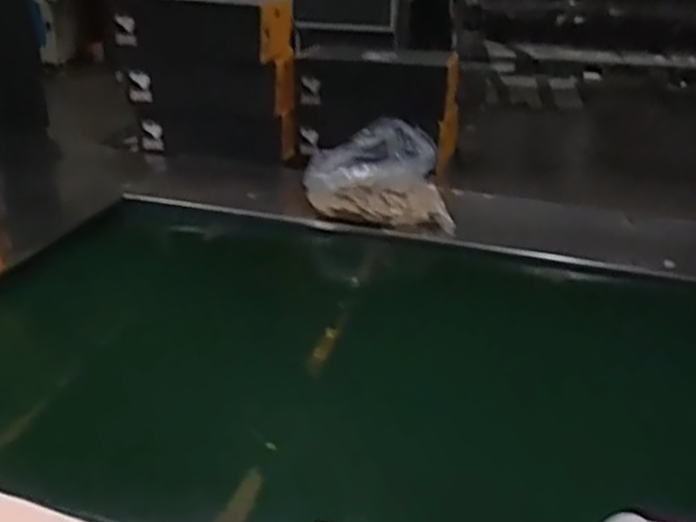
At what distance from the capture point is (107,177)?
1782 mm

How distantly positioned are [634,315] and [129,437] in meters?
0.81

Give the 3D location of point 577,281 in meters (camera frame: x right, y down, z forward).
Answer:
(0.401, 0.036, 1.253)

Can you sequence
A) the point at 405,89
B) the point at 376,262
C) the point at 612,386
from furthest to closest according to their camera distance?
the point at 405,89 > the point at 376,262 > the point at 612,386

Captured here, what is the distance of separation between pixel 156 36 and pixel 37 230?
946 millimetres

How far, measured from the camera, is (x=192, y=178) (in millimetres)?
1768

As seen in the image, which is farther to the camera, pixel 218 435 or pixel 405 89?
pixel 405 89

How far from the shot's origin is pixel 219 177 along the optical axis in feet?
5.79

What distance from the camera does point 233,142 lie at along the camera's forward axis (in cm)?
171.7

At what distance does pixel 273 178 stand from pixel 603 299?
854 millimetres

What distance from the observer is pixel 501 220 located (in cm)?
147.0

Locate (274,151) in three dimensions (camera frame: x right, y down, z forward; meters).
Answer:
(-0.176, -0.262, 1.710)

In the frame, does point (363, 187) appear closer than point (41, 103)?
Yes

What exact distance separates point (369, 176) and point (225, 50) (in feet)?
1.61

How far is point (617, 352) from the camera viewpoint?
1204 mm

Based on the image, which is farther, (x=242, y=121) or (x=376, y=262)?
(x=242, y=121)

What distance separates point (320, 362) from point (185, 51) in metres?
0.91

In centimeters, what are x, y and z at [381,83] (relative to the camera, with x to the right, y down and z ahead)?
(7.5, -39.6, 160.2)

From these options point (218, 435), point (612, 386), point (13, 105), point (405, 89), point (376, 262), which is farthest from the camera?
point (13, 105)

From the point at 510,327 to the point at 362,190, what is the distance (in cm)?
39.8

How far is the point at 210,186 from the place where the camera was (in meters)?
1.78

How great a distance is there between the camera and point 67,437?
0.88 metres

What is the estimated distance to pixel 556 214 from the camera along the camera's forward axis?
1434mm
